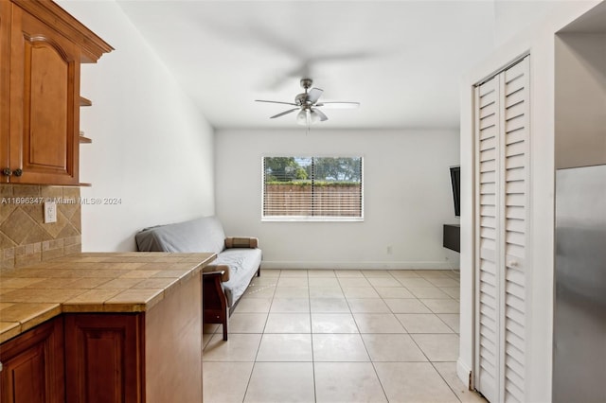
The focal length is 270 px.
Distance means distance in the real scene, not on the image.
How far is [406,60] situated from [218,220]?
3.18 m

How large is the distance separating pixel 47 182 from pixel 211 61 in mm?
1884

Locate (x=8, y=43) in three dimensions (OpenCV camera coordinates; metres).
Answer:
(-1.02, -0.55, 0.95)

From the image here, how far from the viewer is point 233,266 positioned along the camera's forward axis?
2.93 metres

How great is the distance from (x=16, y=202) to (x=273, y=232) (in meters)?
3.59

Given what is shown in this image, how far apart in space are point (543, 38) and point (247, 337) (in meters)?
2.69

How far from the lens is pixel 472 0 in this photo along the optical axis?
5.85ft

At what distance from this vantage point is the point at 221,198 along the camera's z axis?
463 cm

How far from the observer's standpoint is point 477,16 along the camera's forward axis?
1932 mm

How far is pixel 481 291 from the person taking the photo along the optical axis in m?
1.62

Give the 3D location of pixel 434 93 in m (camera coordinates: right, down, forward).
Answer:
(1.56, -1.29, 3.24)

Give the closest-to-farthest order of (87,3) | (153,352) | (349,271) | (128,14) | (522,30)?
(153,352)
(522,30)
(87,3)
(128,14)
(349,271)

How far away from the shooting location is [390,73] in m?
2.75

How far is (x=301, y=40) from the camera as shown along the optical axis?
2184 millimetres

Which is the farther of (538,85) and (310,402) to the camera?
(310,402)

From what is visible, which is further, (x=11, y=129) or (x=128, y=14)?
(x=128, y=14)

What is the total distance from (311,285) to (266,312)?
1.06 m

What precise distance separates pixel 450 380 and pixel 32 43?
2778 millimetres

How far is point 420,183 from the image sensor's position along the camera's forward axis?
471 cm

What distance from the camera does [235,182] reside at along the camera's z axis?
4648 mm

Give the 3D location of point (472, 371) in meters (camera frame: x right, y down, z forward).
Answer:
(1.05, 1.05, 1.69)

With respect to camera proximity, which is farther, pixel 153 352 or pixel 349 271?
pixel 349 271

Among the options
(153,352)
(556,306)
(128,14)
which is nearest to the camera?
(153,352)
